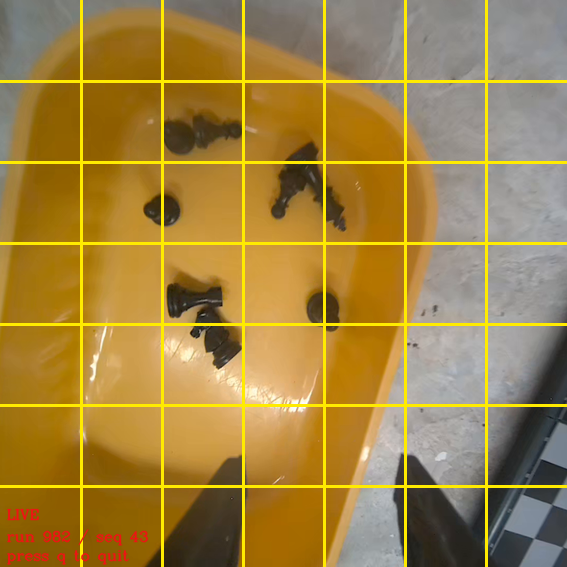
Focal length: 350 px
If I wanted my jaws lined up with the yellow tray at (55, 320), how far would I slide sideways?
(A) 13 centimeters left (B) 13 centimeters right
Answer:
A
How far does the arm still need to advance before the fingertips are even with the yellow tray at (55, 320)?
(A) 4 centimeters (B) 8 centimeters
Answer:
B
